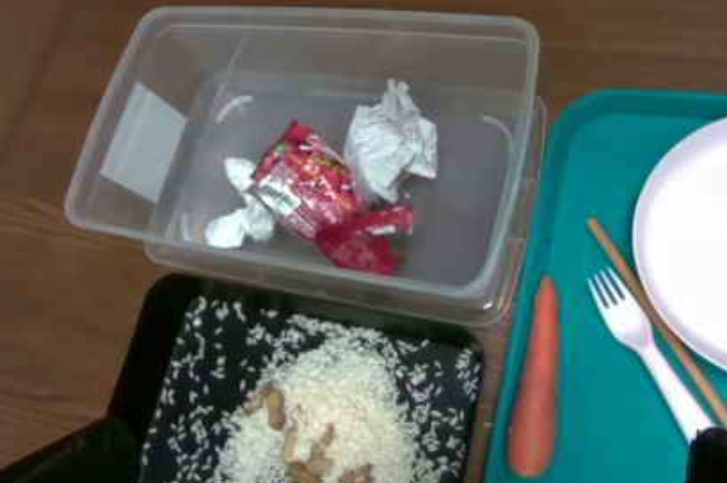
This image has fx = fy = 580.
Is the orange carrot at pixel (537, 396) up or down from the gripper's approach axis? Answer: down
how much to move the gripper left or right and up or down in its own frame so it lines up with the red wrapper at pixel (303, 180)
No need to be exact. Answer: 82 mm left; 70 mm down
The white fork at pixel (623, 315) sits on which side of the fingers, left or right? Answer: right
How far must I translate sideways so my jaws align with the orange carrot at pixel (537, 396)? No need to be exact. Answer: 79 mm right
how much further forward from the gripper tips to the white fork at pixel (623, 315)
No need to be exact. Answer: about 254 mm
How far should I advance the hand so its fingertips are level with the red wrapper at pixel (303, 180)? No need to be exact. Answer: about 330 mm
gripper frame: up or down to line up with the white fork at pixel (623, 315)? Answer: down
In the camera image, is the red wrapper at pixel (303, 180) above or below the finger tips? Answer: above
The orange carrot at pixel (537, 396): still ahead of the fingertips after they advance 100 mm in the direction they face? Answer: yes
